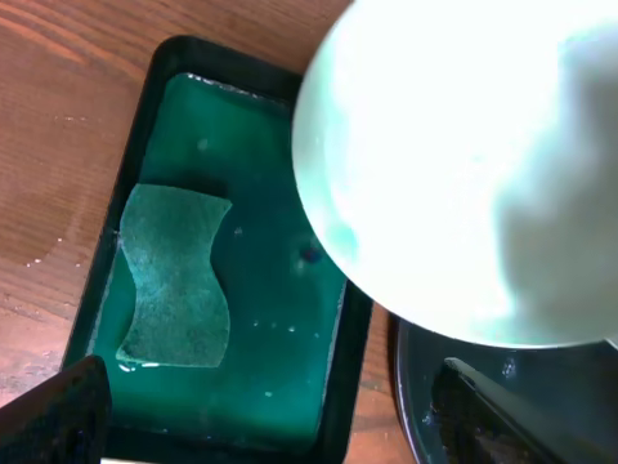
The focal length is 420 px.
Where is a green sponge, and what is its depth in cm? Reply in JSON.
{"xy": [175, 279], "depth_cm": 29.0}
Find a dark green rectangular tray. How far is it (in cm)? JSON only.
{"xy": [121, 193], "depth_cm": 29.0}
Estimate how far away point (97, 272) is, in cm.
28.2
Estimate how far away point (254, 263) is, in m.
0.31
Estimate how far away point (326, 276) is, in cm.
32.5
